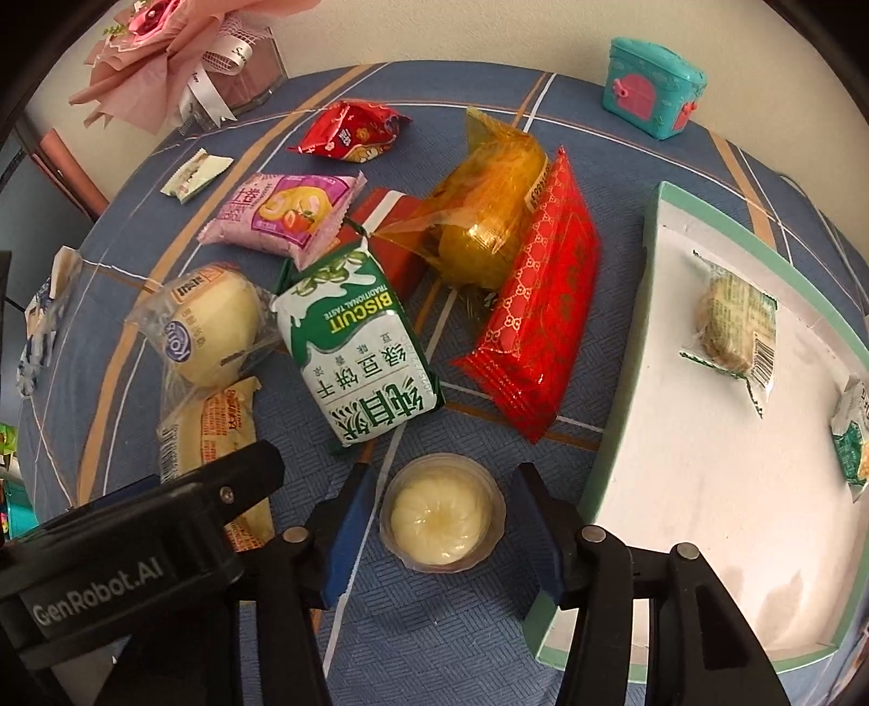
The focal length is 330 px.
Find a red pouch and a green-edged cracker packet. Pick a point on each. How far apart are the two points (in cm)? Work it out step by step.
Red pouch: at (523, 356), depth ≈ 9.5 cm
Green-edged cracker packet: at (342, 322), depth ≈ 10.3 cm
Gap across the image ≈ 5.7 cm
Depth gap = 10.3 − 9.5 = 0.8 cm
Straight-line distance = √(gap across the image² + depth gap²) = √(5.7² + 0.8²) = 5.8 cm
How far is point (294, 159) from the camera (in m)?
0.20
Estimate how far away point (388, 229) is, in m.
0.11
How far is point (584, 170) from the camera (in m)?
0.17
